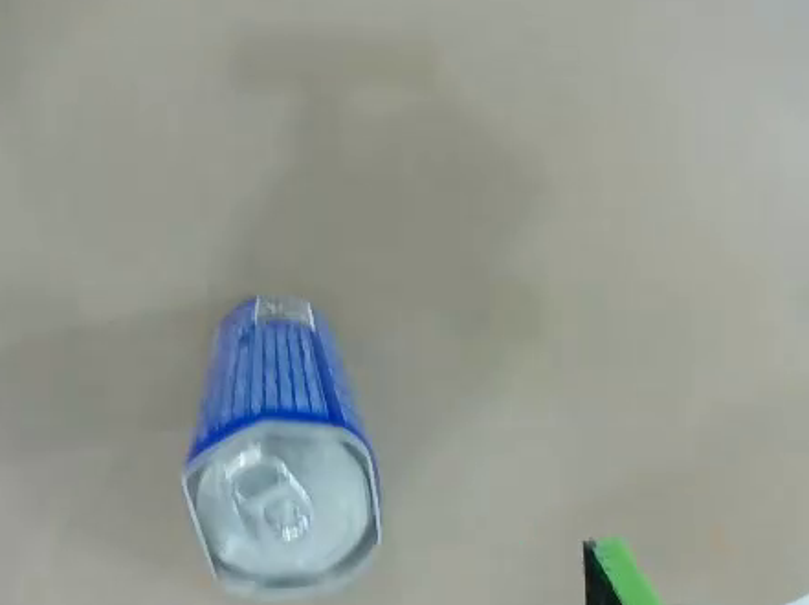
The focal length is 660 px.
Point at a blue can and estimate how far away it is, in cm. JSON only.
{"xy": [281, 464], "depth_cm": 15.9}
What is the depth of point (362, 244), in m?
0.278
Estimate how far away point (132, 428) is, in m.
0.292
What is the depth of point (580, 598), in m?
0.378
